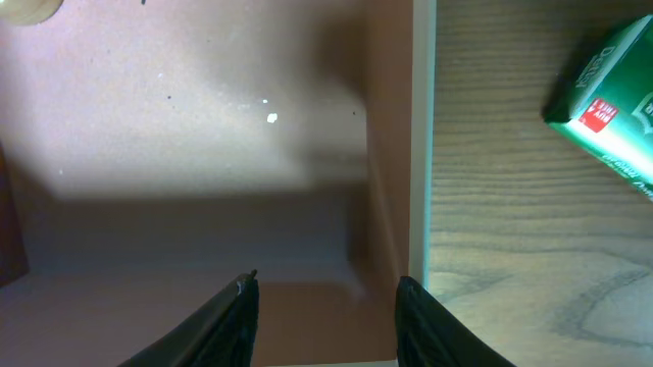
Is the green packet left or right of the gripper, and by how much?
121 mm to the right
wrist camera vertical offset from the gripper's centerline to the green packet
39 mm up
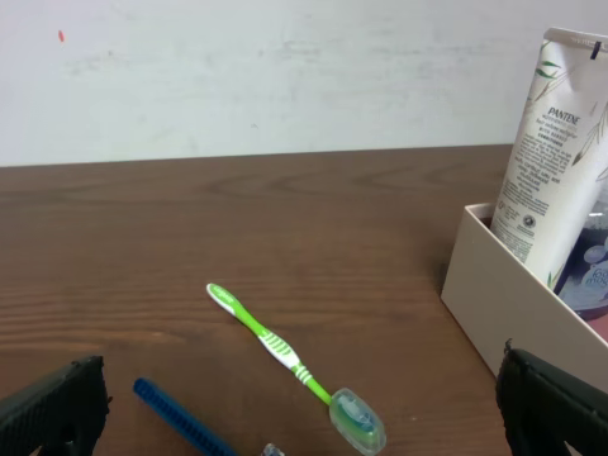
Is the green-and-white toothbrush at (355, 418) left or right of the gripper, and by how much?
36 mm to the right
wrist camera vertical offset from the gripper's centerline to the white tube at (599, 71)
53 mm up
